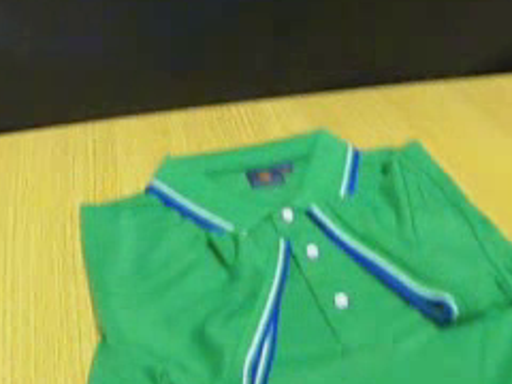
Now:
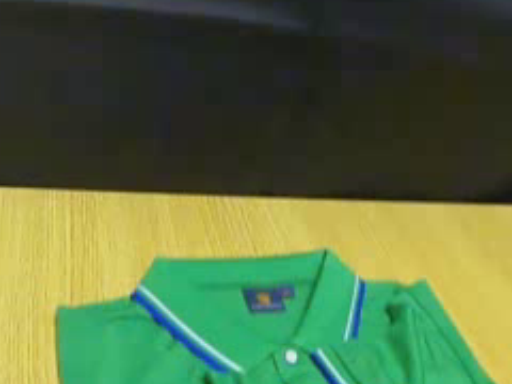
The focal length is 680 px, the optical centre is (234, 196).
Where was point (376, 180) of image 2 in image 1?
[370, 57]
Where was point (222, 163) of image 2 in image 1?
[230, 59]
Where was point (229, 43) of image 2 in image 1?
out of view
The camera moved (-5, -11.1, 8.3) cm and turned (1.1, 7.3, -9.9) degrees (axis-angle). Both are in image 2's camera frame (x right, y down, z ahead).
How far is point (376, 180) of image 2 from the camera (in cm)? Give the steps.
Match in image 1: (370, 57)
Lens distortion: too large to triangulate
Estimated depth ≈ 59.2 cm
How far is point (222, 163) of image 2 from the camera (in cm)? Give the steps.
Match in image 1: (230, 59)
Lens distortion: too large to triangulate
Estimated depth ≈ 54.5 cm
